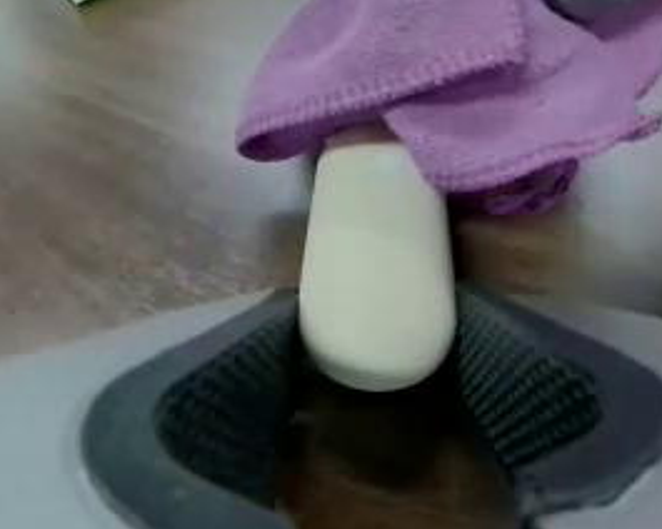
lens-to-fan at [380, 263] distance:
3.8 in.
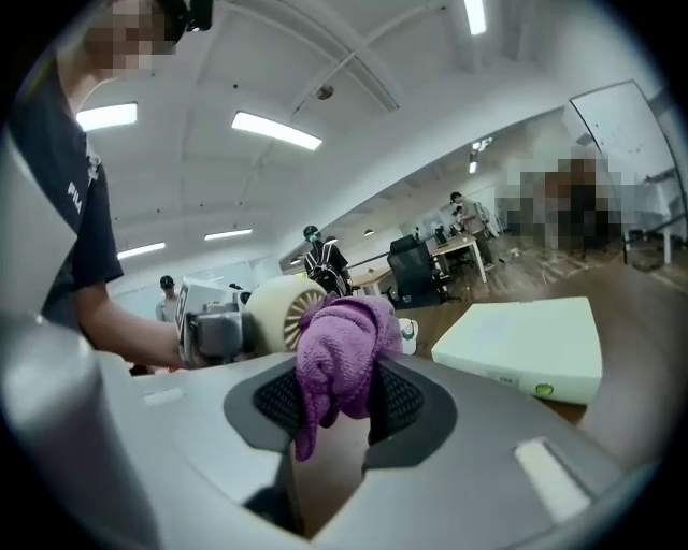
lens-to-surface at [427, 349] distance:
16.3 in.
